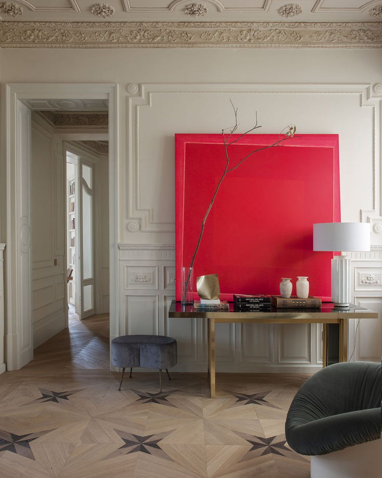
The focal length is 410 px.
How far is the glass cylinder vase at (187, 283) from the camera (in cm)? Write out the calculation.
Endpoints: (187, 267), (187, 304)
Real span ≈ 32.6 cm
Span in pixels = 304 - 267 = 37 px
Distance = focal length · real span / span in pixels = 410 · 32.6 / 37 = 361.2 cm
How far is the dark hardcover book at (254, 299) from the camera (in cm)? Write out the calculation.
Endpoints: (233, 298), (270, 299)
Real span ≈ 31.0 cm
Span in pixels = √((270 - 233)² + (299 - 298)²) = 37 px
Distance = focal length · real span / span in pixels = 410 · 31.0 / 37 = 343.5 cm
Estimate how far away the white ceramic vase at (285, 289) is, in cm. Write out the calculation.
Endpoints: (286, 277), (286, 298)
Real span ≈ 17.7 cm
Span in pixels = 298 - 277 = 21 px
Distance = focal length · real span / span in pixels = 410 · 17.7 / 21 = 345.6 cm
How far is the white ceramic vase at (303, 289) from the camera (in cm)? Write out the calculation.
Endpoints: (302, 276), (302, 299)
Real span ≈ 19.9 cm
Span in pixels = 299 - 276 = 23 px
Distance = focal length · real span / span in pixels = 410 · 19.9 / 23 = 354.7 cm
